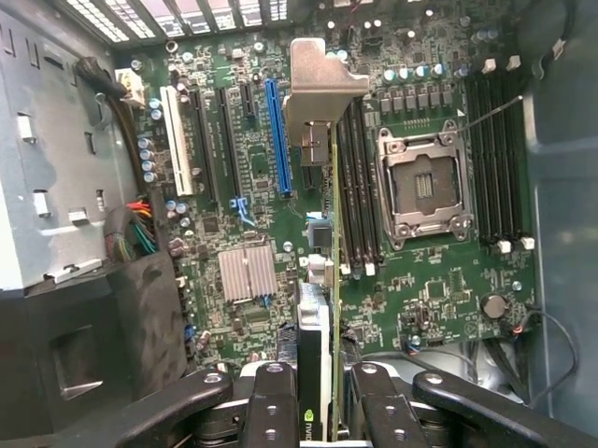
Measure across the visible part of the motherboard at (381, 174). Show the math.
Real span ≈ 30.3 cm
Endpoints: (165, 203), (524, 156)
Span in the image = √((524 − 165)² + (203 − 156)²) = 362 px
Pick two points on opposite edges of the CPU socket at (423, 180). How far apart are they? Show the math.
Real span ≈ 8.4 cm
Endpoints: (418, 135), (430, 234)
Span in the image = √((430 − 418)² + (234 − 135)²) = 100 px
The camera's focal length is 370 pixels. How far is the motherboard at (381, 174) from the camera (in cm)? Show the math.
Depth = focal length × real span / span in the image = 370 × 30.3 / 362 = 31.0 cm
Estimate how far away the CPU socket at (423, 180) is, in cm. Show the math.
Depth = focal length × real span / span in the image = 370 × 8.4 / 100 = 31.1 cm
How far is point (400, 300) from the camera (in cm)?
32.1
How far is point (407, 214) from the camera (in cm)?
30.9
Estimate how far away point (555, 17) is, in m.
0.259
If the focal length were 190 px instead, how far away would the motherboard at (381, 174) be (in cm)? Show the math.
Depth = focal length × real span / span in the image = 190 × 30.3 / 362 = 15.9 cm
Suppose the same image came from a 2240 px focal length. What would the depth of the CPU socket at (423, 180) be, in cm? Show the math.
Depth = focal length × real span / span in the image = 2240 × 8.4 / 100 = 188.2 cm
